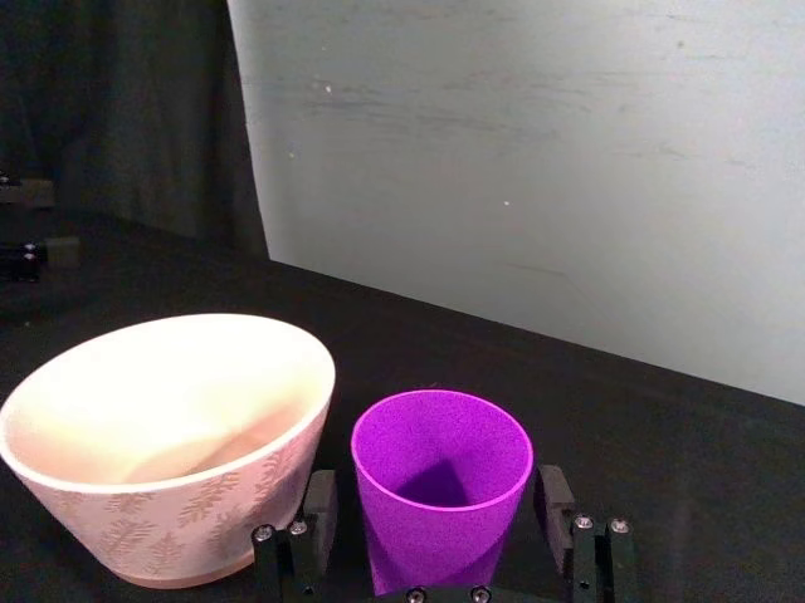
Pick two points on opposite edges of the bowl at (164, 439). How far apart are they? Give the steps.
Physical size ~ 12.7 cm
Edges: (73, 533), (287, 324)
Size in the image = sqrt((287 - 73)**2 + (533 - 324)**2) = 299 px
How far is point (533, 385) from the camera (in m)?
0.36
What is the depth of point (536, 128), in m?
0.66
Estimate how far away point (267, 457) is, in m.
0.17
